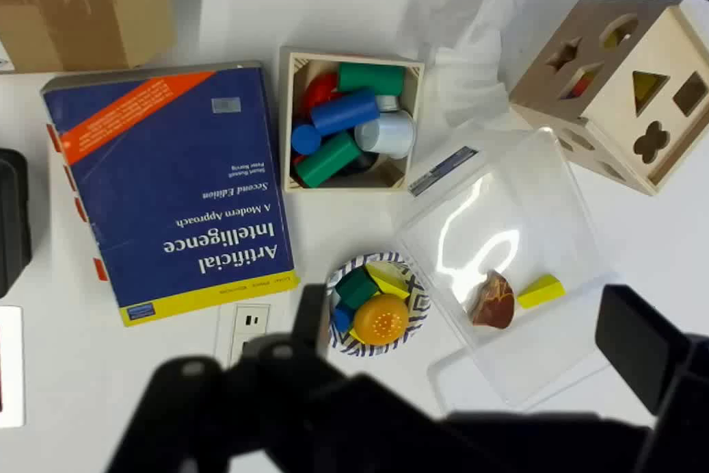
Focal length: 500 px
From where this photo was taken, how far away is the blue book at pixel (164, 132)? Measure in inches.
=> 17.4in.
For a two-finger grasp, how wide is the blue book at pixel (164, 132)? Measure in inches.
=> 6.9in.
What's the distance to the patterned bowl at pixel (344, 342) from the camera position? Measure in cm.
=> 60.7cm.
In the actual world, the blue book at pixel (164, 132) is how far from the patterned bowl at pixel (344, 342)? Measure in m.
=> 0.311m.
